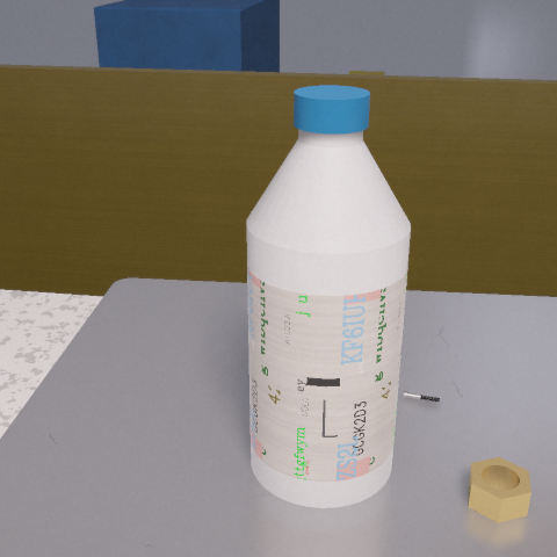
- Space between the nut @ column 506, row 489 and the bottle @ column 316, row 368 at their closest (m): 0.036
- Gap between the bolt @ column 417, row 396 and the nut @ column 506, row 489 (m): 0.064
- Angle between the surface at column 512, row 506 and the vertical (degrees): 0
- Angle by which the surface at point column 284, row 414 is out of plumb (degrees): 0
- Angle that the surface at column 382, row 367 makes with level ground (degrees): 90
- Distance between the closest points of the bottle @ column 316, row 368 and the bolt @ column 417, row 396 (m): 0.036
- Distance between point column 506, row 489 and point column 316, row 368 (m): 0.116
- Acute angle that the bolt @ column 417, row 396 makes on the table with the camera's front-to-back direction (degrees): 74
